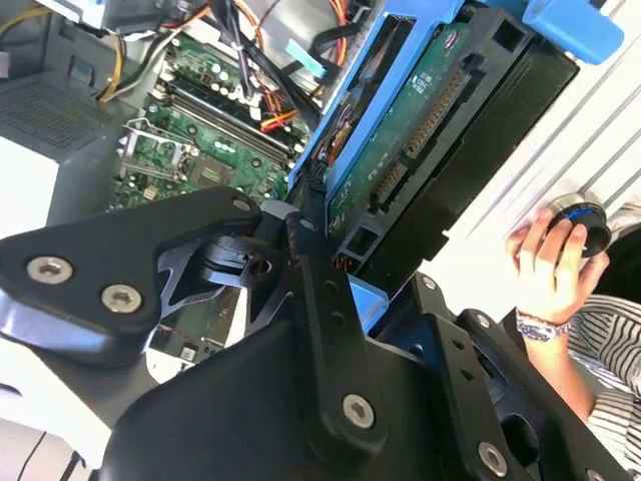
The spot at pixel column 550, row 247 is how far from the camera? 43.8 centimeters.
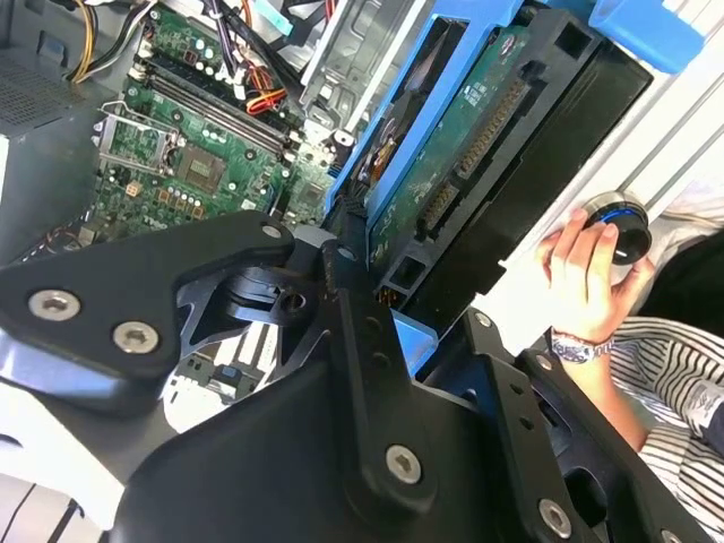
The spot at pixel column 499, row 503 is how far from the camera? 6.9 centimeters.
